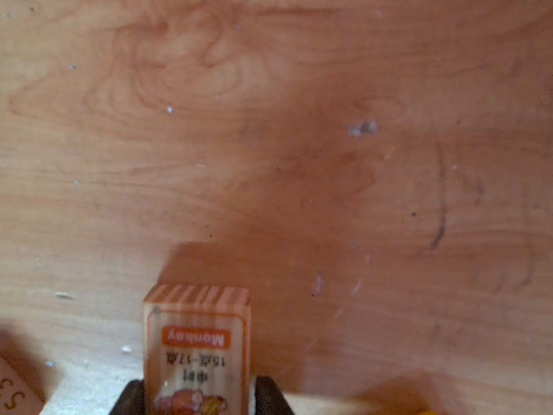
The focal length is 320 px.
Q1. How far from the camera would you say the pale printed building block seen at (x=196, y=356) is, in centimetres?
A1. 8.3 cm

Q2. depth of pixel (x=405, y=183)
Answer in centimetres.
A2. 10.2 cm

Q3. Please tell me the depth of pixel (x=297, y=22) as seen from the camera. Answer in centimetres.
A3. 9.4 cm

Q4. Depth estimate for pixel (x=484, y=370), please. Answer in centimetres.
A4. 11.0 cm

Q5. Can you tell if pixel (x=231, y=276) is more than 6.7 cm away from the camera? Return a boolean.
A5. True

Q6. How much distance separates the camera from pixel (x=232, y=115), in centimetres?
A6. 9.4 cm

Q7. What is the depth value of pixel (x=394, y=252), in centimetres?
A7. 10.3 cm

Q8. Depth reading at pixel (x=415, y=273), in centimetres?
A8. 10.4 cm

